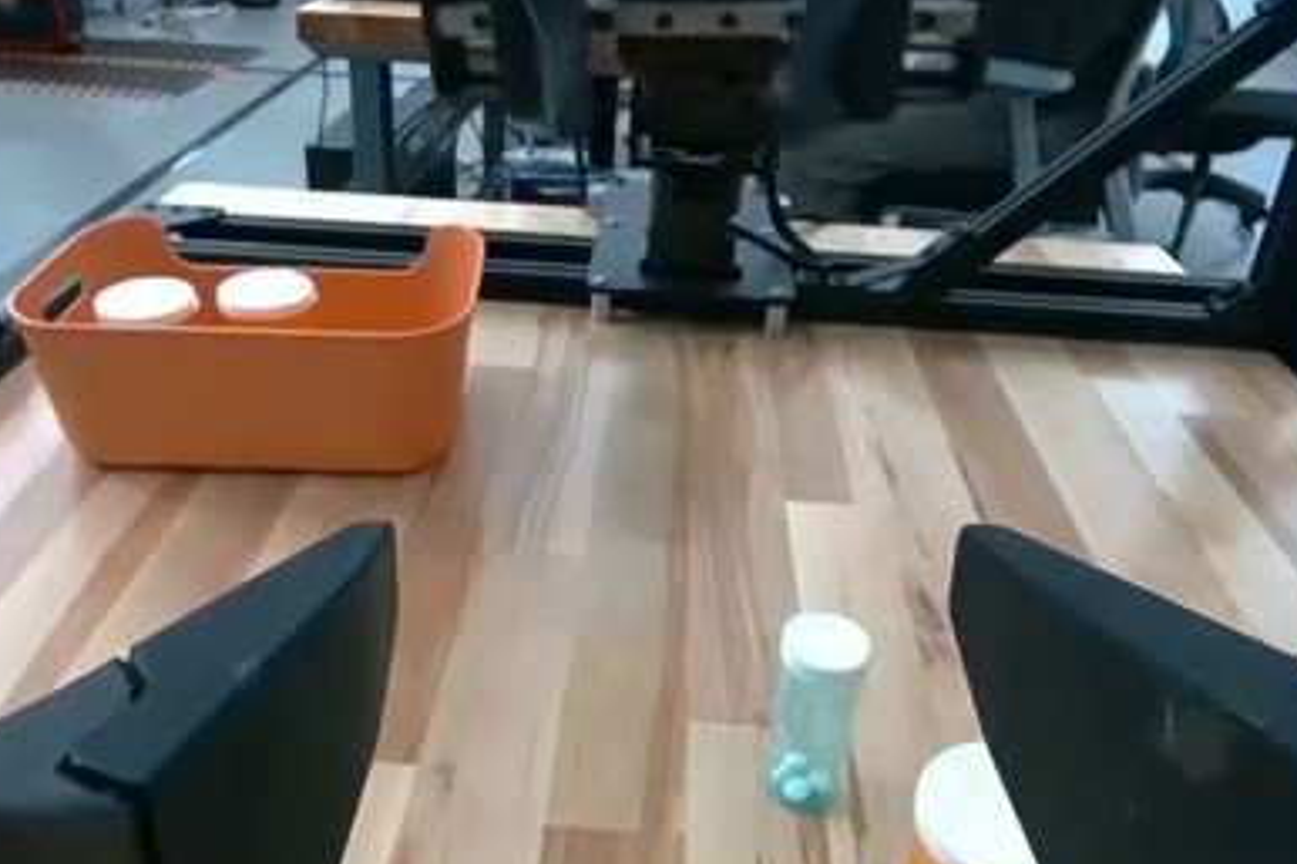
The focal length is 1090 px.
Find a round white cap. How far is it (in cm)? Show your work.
Position in the image: (267, 294)
Edges: (216, 294), (314, 294)
Span in pixels = 314 - 216 = 98 px
True span ≈ 4.6 cm
Distance from the camera = focal length · true span / span in pixels = 1090 · 4.6 / 98 = 51.2 cm
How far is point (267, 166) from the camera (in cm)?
351.0
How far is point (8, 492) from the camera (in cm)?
47.8
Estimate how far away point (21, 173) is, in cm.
335.8
